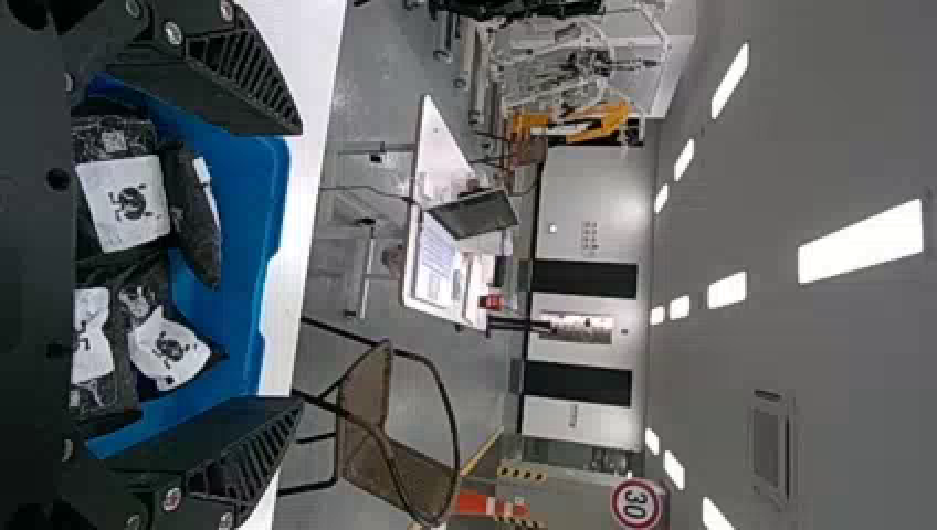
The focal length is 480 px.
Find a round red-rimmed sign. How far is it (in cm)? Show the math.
Location: (635, 495)
Edges: (613, 504), (661, 504)
Size in pixels = 661 − 613 = 48 px
True size ≈ 43.6 cm
Depth = focal length × true size ÷ size in pixels = 480 × 43.6 ÷ 48 = 436.0 cm
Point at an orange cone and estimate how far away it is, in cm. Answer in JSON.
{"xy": [476, 504], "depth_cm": 446.7}
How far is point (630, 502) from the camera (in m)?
4.37
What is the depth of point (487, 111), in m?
5.03
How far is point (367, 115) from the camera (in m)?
2.53
